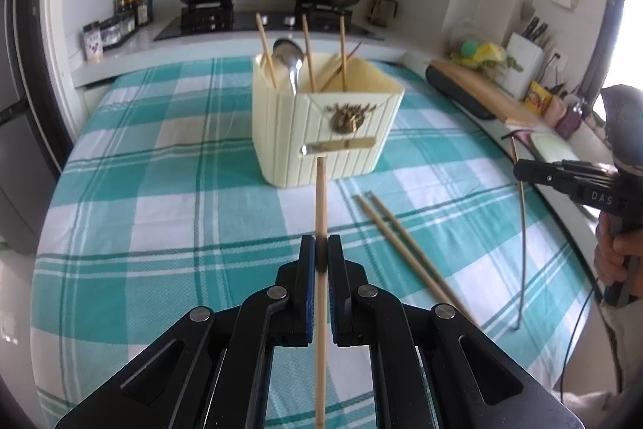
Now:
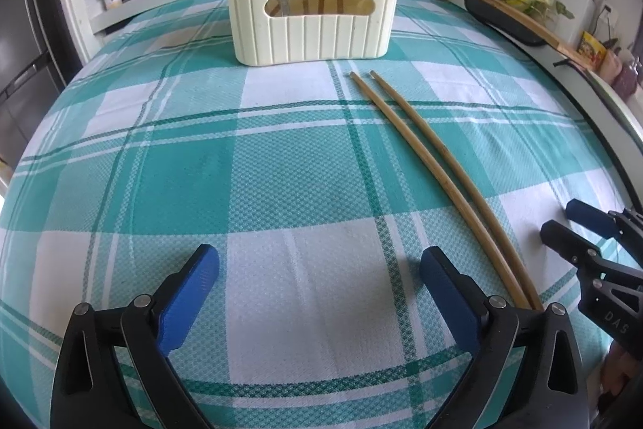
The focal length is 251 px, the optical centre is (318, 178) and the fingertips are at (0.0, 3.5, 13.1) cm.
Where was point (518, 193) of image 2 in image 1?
[466, 269]
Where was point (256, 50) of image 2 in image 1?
[286, 177]
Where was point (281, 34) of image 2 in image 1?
[307, 166]
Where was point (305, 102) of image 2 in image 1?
[333, 228]
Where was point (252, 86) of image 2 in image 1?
[289, 211]
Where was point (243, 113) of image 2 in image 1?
[293, 240]
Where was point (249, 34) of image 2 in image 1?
[283, 167]
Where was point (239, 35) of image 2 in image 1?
[273, 164]
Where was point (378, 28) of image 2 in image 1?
[374, 154]
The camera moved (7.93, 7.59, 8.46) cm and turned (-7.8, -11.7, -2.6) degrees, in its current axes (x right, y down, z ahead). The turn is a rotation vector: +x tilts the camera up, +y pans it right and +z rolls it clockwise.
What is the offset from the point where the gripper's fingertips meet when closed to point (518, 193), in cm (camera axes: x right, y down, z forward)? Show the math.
In image 1: (466, 269)
Lens distortion: too large to triangulate
Depth: about 13.9 cm
Right of the camera: about 14.6 cm
Down from the camera: about 1.1 cm
Offset = (right, down, depth) - fingertips = (14.6, 1.1, 13.9) - (0.0, 3.5, 13.1) = (14.6, -2.4, 0.8) cm
Is that point where the fingertips would close? no
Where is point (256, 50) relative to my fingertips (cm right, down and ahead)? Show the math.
In image 1: (286, 177)
Lens distortion: too large to triangulate
Depth: about 20.1 cm
Right of the camera: about -5.6 cm
Down from the camera: about -11.6 cm
Offset = (right, down, depth) - fingertips = (-5.6, -11.6, 20.1) - (0.0, 3.5, 13.1) = (-5.6, -15.1, 7.0) cm
Is that point where the fingertips would close? no
